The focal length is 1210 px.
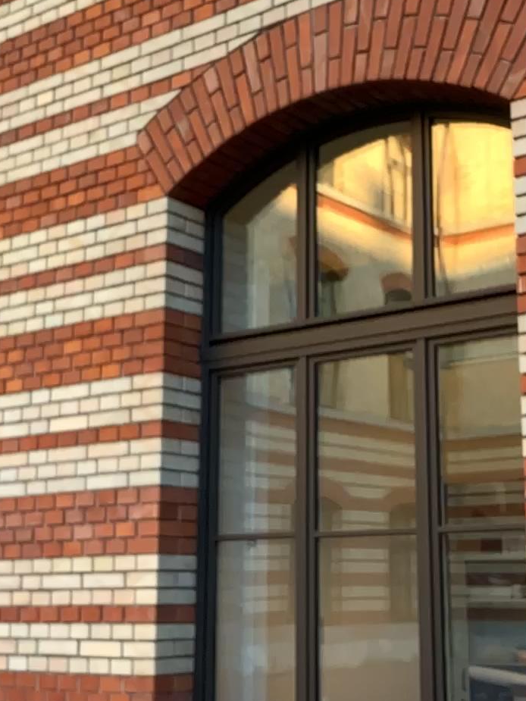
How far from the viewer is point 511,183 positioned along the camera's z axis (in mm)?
4260

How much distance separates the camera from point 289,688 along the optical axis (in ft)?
15.8

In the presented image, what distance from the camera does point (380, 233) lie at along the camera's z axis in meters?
4.93

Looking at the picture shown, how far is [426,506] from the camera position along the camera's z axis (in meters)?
4.61

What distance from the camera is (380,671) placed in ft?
15.3

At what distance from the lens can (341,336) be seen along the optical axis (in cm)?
489
